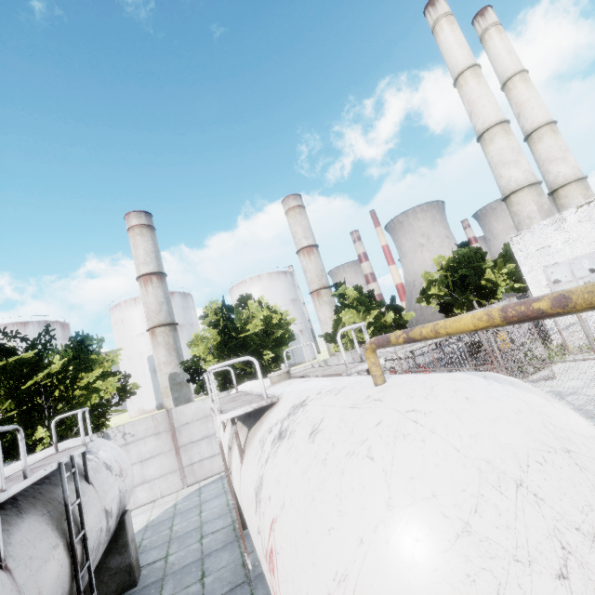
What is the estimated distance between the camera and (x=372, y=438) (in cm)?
219

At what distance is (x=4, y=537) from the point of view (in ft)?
13.1

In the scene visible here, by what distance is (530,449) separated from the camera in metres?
1.90

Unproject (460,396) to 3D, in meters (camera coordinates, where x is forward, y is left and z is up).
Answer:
(2.29, -1.25, -0.76)

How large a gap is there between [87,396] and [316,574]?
16547 millimetres

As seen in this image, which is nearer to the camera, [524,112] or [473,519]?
[473,519]

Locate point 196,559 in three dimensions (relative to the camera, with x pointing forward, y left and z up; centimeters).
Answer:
(829, 281, -729)

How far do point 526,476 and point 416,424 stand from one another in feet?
2.12

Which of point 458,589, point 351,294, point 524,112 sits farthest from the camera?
point 524,112

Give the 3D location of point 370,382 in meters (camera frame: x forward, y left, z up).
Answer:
(3.35, -0.82, -0.96)

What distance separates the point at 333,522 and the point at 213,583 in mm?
7745

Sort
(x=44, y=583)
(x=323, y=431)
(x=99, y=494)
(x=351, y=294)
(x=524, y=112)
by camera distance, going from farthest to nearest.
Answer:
1. (x=524, y=112)
2. (x=351, y=294)
3. (x=99, y=494)
4. (x=44, y=583)
5. (x=323, y=431)

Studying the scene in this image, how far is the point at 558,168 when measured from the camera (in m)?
27.9

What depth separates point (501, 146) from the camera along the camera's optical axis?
1011 inches

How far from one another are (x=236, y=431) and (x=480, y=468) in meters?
4.01

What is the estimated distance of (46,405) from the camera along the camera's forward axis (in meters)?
12.7

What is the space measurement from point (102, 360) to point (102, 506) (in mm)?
11135

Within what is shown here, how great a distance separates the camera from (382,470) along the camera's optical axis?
1981 mm

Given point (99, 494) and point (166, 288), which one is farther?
point (166, 288)

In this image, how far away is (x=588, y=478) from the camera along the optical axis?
1.80 meters

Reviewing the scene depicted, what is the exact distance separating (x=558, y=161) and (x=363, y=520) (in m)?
38.2

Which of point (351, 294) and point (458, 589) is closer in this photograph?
point (458, 589)

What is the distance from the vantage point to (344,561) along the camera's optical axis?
181 cm
